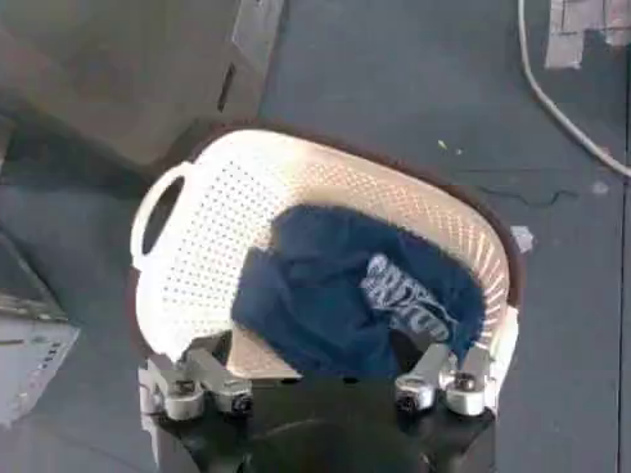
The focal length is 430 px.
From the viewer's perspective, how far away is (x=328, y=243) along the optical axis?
44.4 centimetres

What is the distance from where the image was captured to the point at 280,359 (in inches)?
17.59

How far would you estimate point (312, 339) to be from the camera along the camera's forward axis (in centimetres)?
43.5

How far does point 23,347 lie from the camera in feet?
1.657

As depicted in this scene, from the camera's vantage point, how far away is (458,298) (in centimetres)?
38.9

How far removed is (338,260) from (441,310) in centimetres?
11.1

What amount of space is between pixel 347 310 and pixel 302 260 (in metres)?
0.070

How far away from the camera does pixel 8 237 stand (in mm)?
681

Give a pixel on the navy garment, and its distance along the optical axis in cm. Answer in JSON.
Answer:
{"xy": [346, 302], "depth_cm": 43.3}

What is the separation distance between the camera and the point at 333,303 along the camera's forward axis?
1.432 feet

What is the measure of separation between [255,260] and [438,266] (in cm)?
19.9

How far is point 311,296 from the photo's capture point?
445 mm

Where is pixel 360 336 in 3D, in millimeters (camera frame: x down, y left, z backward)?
(98, -44, -419)

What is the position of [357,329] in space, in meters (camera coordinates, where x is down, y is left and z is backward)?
(0.092, -0.041, -0.422)

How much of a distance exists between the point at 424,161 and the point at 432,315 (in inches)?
6.23
